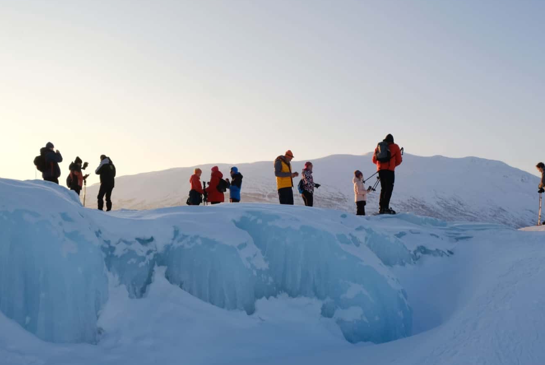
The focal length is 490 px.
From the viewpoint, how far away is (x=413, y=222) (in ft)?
34.6

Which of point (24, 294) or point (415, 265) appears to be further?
point (415, 265)

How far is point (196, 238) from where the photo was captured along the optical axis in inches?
266

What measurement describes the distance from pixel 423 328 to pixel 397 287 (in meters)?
0.70

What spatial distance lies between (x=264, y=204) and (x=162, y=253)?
2.53 meters

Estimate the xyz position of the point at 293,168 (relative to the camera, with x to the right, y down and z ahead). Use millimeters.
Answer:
(1815, -1200, 42395)

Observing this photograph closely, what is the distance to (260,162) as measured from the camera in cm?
4716

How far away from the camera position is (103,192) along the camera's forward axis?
12324 mm

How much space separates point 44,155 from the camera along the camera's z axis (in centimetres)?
1100

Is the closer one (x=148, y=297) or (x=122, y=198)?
(x=148, y=297)

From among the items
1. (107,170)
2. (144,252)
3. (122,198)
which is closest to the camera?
(144,252)

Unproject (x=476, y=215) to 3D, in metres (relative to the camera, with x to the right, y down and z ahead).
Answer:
(18.39, 3.01, 44.32)

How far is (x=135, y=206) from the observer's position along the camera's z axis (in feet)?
123

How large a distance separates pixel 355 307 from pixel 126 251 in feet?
10.6

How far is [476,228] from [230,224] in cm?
591

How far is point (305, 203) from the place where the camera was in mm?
12178

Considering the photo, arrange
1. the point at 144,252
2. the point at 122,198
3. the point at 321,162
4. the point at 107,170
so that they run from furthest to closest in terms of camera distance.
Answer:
the point at 321,162
the point at 122,198
the point at 107,170
the point at 144,252

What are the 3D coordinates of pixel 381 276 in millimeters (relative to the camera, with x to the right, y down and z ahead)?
(1667, 1427, 7514)

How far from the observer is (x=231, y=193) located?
12.6 metres

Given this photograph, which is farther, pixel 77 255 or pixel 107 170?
pixel 107 170

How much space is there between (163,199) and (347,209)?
45.1 feet

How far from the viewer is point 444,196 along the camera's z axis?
45612 mm

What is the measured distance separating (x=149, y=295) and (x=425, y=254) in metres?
5.13
